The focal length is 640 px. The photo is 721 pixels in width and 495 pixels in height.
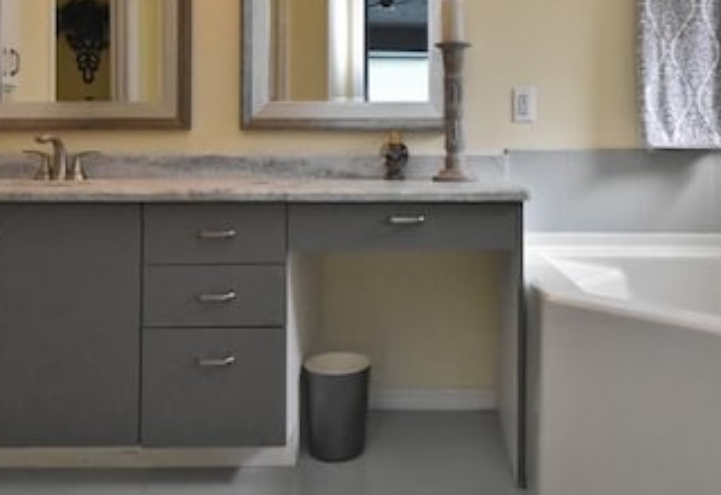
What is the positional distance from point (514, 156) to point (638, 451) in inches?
41.1

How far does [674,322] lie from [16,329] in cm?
161

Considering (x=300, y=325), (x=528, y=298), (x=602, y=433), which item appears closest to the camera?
(x=602, y=433)

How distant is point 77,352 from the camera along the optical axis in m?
1.84

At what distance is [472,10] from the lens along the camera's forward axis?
6.61ft

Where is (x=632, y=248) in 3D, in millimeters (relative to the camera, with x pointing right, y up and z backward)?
(900, -6, -1996)

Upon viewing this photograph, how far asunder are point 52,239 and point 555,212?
4.75 feet

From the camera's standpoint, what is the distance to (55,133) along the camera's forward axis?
229 cm

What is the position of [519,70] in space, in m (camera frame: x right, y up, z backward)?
(0.54, 0.59, -2.02)

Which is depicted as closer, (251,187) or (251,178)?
(251,187)

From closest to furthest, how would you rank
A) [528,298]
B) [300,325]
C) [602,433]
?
[602,433] < [528,298] < [300,325]

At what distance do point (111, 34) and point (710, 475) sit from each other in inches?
84.0

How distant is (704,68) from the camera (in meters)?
1.86

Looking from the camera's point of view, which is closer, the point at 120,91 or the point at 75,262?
the point at 75,262

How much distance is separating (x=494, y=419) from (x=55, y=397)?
1.27 metres

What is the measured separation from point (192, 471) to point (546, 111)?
1505 millimetres

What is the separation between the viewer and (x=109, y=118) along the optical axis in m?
2.24

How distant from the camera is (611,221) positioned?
80.2 inches

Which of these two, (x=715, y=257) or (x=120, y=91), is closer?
(x=715, y=257)

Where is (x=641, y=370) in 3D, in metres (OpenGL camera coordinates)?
(0.59, -0.25, -1.29)

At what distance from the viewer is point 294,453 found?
195 centimetres

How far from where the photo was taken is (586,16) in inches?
77.0

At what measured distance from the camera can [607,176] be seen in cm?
202
